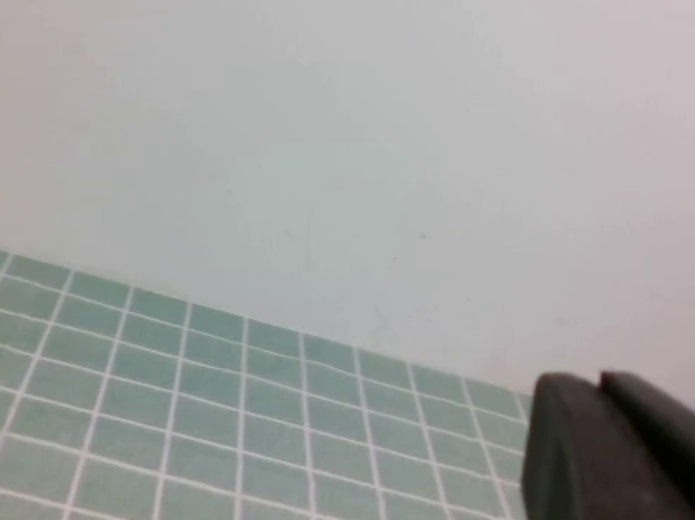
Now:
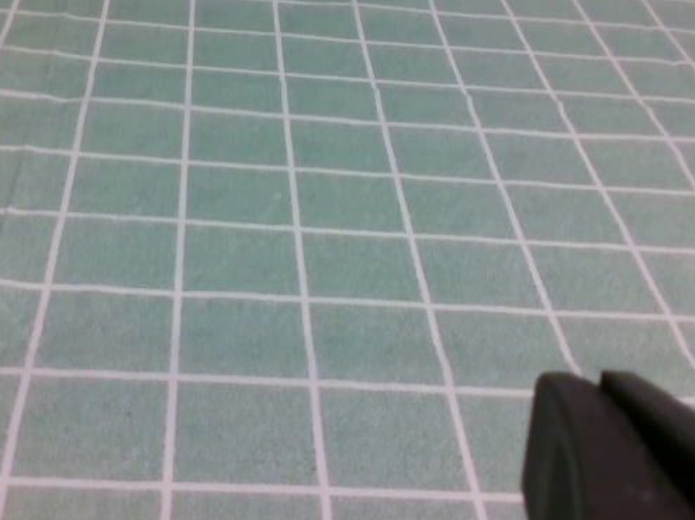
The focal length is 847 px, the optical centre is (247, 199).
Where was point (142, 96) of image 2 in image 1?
[50, 436]
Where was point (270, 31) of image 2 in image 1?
[170, 388]
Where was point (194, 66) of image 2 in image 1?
[100, 413]
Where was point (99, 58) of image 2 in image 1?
[24, 393]
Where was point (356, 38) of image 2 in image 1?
[237, 407]
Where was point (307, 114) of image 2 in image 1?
[179, 476]
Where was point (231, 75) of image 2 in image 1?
[126, 427]
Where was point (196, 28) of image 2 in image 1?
[110, 376]
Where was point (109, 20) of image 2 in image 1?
[41, 356]
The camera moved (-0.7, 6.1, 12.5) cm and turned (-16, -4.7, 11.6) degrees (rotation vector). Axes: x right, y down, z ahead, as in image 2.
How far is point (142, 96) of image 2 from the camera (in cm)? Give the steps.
Same point in image 1: (50, 436)
Lens distortion: small
With the camera's turn undone = (50, 436) rotated by (16, 4.7, -11.6) degrees = (154, 219)
Shift in y = 219 − 96 = 123 px
Pixels from centre = 219 − 199 = 20 px
Depth = (focal length × move down − pixels from centre × move ahead) ÷ shift = (847 × 6.1 − 20 × 12.5) ÷ 123 = (5166.7 − 250) ÷ 123 = 4916.7 ÷ 123 = 40.0 cm
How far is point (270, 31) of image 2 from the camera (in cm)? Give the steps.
Same point in image 1: (170, 388)
Lens distortion: small
With the camera's turn undone = (170, 388) rotated by (16, 4.7, -11.6) degrees = (256, 154)
Shift in y = 154 − 31 = 123 px
Pixels from centre = 154 − 199 = -45 px
Depth = (focal length × move down − pixels from centre × move ahead) ÷ shift = (847 × 6.1 − (-45) × 12.5) ÷ 123 = (5166.7 − (-562.5)) ÷ 123 = 5729.2 ÷ 123 = 46.6 cm
